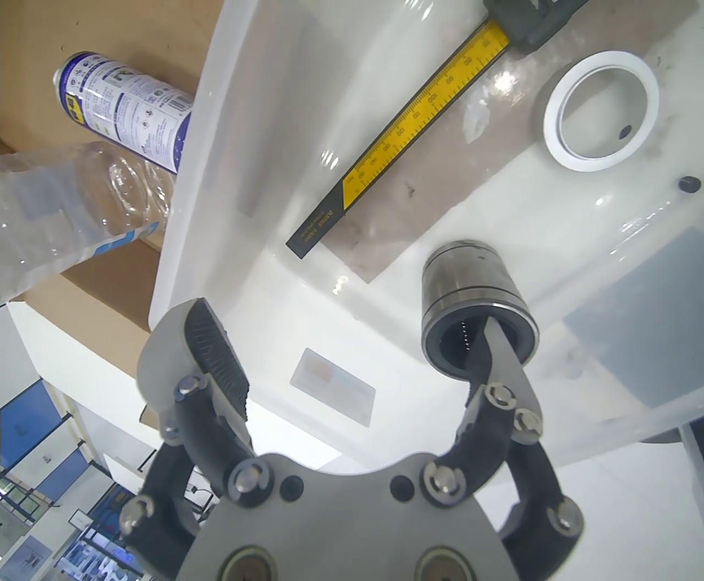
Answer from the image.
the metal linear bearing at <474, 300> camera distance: 113mm
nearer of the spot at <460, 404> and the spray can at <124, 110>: the spray can at <124, 110>
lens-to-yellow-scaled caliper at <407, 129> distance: 133mm
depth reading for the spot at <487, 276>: 124mm
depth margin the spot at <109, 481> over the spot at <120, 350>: 3897mm
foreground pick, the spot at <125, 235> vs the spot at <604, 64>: the spot at <604, 64>
